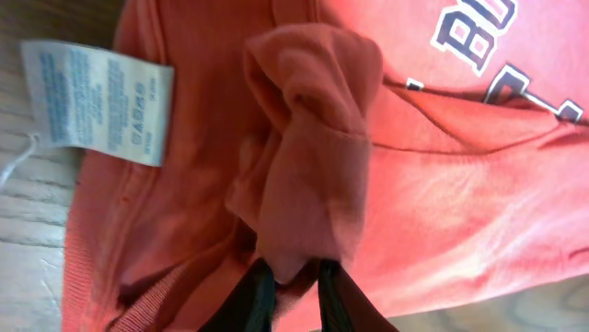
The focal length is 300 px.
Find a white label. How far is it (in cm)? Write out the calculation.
Location: (97, 102)
Endpoints: (83, 148), (101, 49)
Span in pixels = sqrt((101 - 83)^2 + (148 - 49)^2) = 101 px
Physical span: about 3.2 cm
Distance from the camera = focal length * physical span / span in pixels = 300 * 3.2 / 101 = 9.5 cm
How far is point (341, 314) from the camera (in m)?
0.07
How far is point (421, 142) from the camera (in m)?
0.15
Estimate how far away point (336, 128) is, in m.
0.09
